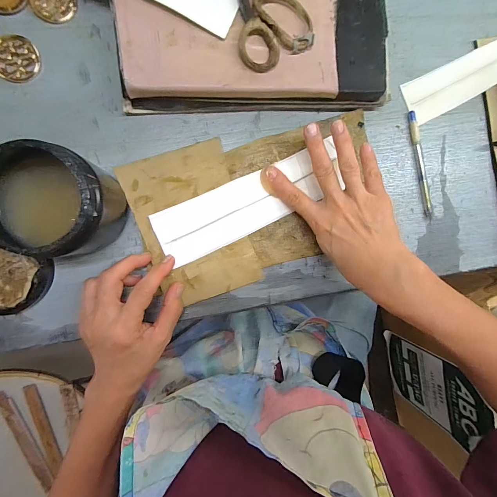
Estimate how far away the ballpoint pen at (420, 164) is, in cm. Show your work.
Opposite edges: (411, 110), (428, 218)
Physical size across the line of sight ~ 14.2 cm
Size in the image = sqrt((428 - 411)**2 + (218 - 110)**2) = 109 px
Focal length ~ 290 px
Depth = focal length * physical size / size in the image = 290 * 14.2 / 109 = 37.8 cm
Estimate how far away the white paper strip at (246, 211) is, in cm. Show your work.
Opposite edges: (158, 243), (337, 164)
Physical size across the line of sight ~ 23.1 cm
Size in the image = sqrt((337 - 158)**2 + (243 - 164)**2) = 196 px
Depth = focal length * physical size / size in the image = 290 * 23.1 / 196 = 34.2 cm
